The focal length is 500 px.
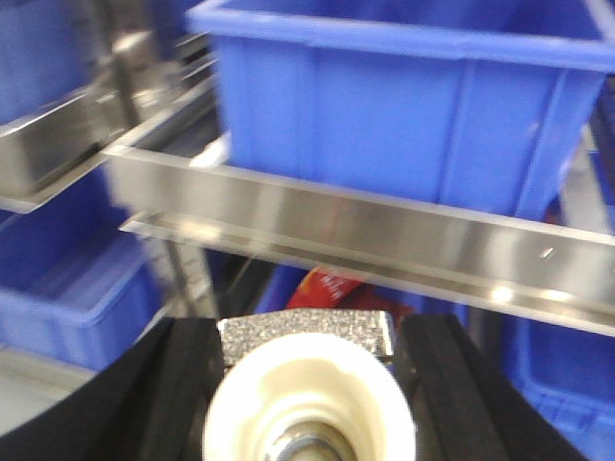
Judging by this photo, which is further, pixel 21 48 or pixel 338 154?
pixel 21 48

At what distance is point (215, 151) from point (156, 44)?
0.572 feet

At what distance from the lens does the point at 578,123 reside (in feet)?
1.291

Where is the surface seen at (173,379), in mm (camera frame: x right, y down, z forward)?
(-25, 28, 94)

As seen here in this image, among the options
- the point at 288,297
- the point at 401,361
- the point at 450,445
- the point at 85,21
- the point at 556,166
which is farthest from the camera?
the point at 288,297

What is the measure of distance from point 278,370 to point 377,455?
25mm

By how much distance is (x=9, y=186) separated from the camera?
2.128ft

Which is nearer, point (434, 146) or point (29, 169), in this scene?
point (434, 146)

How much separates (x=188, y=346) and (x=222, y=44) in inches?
15.12

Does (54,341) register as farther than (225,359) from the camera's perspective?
Yes

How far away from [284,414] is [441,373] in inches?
1.41

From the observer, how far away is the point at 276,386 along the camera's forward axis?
0.352 feet

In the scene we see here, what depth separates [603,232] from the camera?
44.2cm

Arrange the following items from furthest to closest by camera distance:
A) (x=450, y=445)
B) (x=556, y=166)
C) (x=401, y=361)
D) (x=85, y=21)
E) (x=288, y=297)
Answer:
(x=288, y=297) > (x=85, y=21) > (x=556, y=166) > (x=401, y=361) > (x=450, y=445)

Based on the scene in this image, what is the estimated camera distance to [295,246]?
52.7 cm

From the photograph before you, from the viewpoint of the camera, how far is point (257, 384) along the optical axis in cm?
10.3

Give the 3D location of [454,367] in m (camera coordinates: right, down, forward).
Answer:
(0.027, 0.025, 0.094)

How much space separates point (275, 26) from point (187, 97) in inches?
9.82

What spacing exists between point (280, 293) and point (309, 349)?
2.690ft

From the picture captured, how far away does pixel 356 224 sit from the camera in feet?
1.592

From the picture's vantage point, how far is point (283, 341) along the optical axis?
10.8 centimetres

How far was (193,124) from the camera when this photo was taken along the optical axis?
0.617 metres

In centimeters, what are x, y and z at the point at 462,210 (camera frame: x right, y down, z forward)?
(13.9, -1.9, 45.3)
